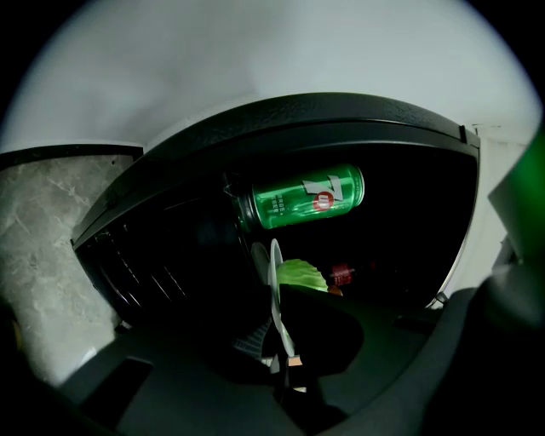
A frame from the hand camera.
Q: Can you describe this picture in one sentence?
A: A green 7UP can lies on its side in a dark black bin or container, with a pale green leafy-looking item and a small red object nearby.
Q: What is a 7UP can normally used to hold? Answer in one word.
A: Soda
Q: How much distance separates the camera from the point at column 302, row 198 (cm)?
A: approx. 10.7 centimeters
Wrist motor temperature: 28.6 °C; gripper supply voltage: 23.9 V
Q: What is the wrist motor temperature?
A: The wrist motor temperature is 28.6 °C.
